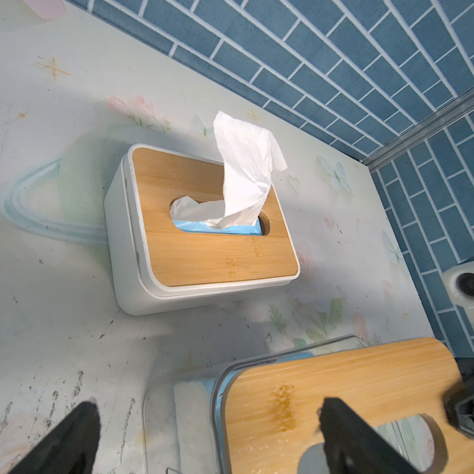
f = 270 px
What's the approach-axis offset to the white tissue sheet @ 249,149 from the fingertips? (Unit: centimeters) Just the number. 13.5
What's the approach-axis offset to the white tissue box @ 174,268 from the fingertips? (Unit: centimeters) Just the number. 11.0
Relative to the gripper's current aim, how far over and up or down is the white tissue sheet @ 249,149? (Unit: centimeters) Just the number. Use signs: + is left and down. -2.7, -6.3
how far left-right is the white tissue box relative to the hand
(Unit: centimeters) Just the number. Use signs: + is left. 2.6
